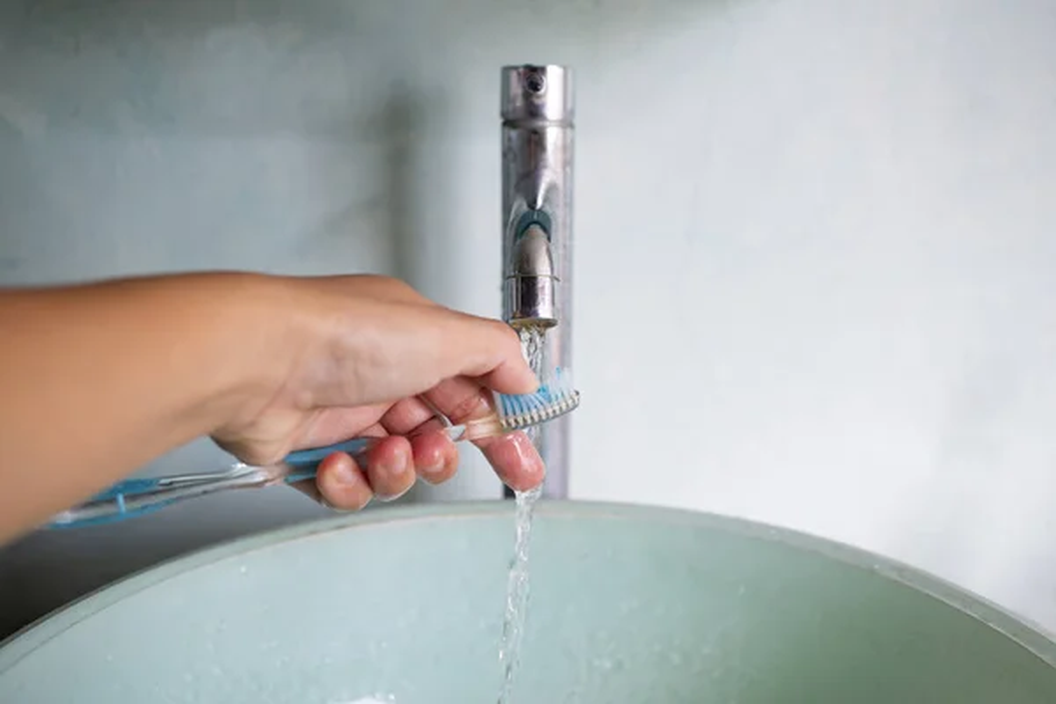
<question>Compare the depth of the toothbrush at (305, 460) and the spot at (886, 532). Which is farther?</question>
<answer>The spot at (886, 532).</answer>
<question>Compute the depth of the spot at (416, 233) in camera coordinates.</question>
<answer>63.4 centimetres.</answer>
<question>Please determine how far apart the toothbrush at (305, 460) and the spot at (365, 432) are.</question>
<answer>3.3 centimetres.</answer>
<question>Please report the distance between the lens and the spot at (365, 432).</question>
<answer>53.6 centimetres.</answer>
<question>How far is the spot at (653, 2) from where the picture was taken?</question>
<answer>61.1 centimetres.</answer>
<question>How long would a straight line from the spot at (653, 2) to the spot at (416, 233) be?</question>
<answer>13.2 centimetres.</answer>
